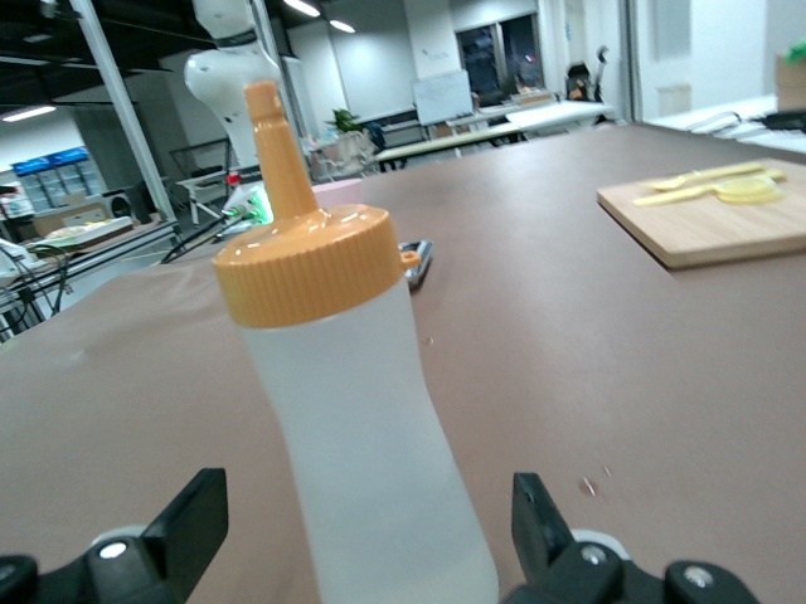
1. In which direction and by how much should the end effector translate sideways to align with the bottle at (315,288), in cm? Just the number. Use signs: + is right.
-1.2
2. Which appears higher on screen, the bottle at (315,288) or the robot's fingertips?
the bottle at (315,288)
